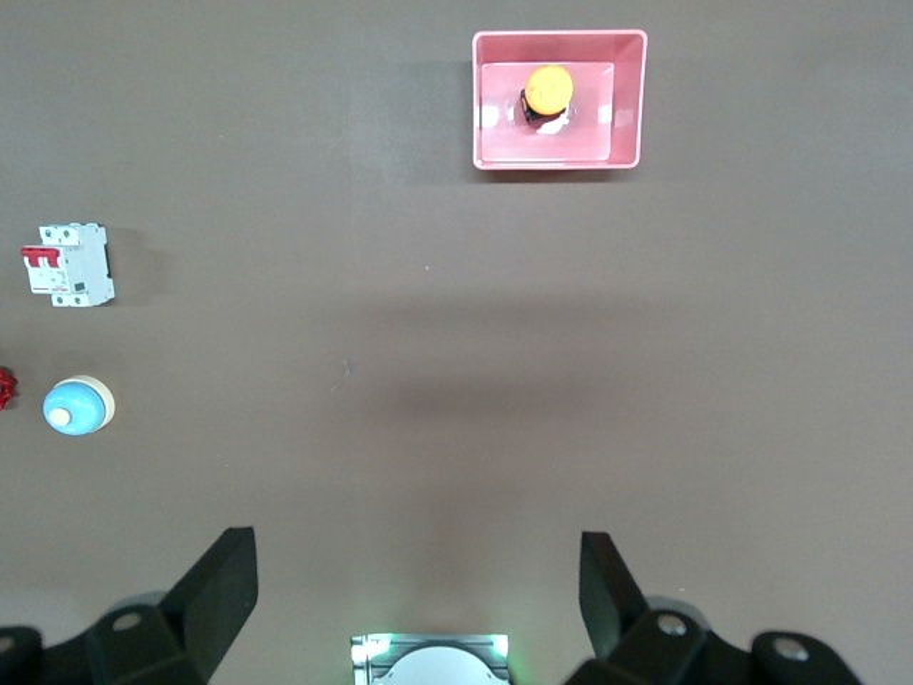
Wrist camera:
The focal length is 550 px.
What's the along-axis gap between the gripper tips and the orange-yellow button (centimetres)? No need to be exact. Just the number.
31
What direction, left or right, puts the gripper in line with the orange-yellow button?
right
